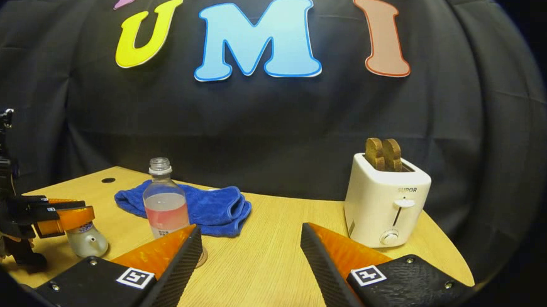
The distance between the camera and the white toaster at (386, 203) comes out to 0.271 m.
Along the camera's viewing axis, the surface at (125, 211) is 0.398 m out.
Taking depth into account, the surface at (337, 24) and the white toaster at (386, 203) are 0.511 m apart.
The depth at the surface at (337, 24) is 0.427 m.
The estimated depth of the surface at (107, 115) from the camera is 0.635 m.
In this image, the depth of the surface at (337, 206) is roughly 0.503 m.
